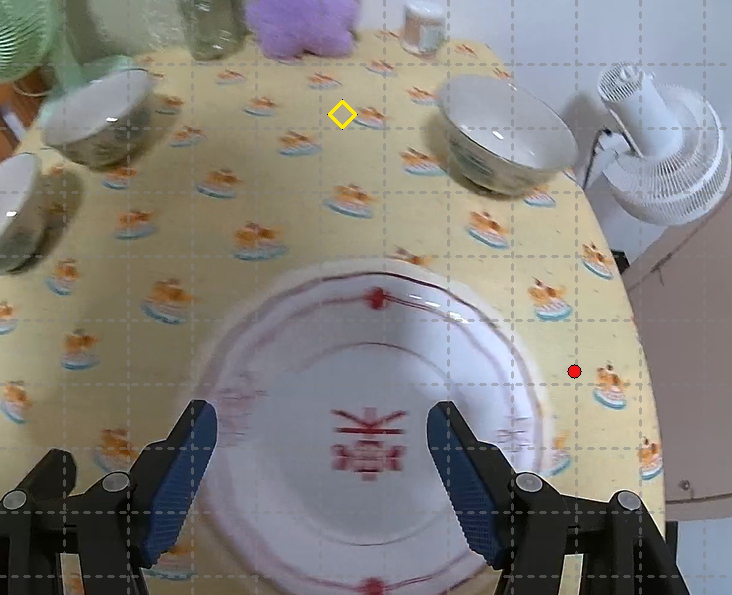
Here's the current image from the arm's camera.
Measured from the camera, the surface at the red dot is 24.9 cm away.
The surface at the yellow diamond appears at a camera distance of 35.0 cm.
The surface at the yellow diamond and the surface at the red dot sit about 31.7 cm from each other.
